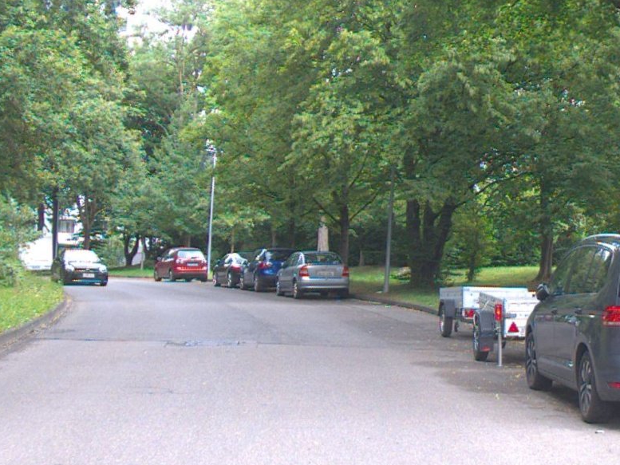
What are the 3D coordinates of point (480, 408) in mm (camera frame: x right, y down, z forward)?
(1620, 1602, 12152)

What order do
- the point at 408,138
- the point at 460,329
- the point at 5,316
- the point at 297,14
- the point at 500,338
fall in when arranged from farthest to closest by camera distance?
1. the point at 297,14
2. the point at 408,138
3. the point at 460,329
4. the point at 5,316
5. the point at 500,338

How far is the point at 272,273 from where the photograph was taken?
45.8m

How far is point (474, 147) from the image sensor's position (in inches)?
1432

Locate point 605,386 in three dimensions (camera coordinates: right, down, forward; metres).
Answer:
(2.57, 1.28, 11.01)

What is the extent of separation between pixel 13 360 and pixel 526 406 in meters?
8.01

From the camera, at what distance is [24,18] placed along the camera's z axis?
1348 inches

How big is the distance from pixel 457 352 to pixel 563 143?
18.9m

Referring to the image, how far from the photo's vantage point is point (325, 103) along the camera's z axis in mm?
36212

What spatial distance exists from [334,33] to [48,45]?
939cm

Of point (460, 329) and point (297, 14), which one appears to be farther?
point (297, 14)

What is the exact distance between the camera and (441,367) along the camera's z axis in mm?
16482

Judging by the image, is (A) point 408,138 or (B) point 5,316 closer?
(B) point 5,316

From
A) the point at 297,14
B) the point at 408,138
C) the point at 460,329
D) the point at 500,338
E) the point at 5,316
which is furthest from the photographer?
the point at 297,14

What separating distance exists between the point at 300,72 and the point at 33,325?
23.0 metres

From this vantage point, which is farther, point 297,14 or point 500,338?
point 297,14

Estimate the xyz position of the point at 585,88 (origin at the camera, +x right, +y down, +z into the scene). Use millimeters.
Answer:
(9096, -4543, 42002)

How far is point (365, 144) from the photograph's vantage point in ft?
117

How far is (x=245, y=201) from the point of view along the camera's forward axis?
56.2 metres

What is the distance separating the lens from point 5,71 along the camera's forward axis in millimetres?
33726

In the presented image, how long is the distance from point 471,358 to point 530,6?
49.2ft

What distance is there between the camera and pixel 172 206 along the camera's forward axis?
2839 inches

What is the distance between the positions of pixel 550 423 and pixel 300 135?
26.1 meters
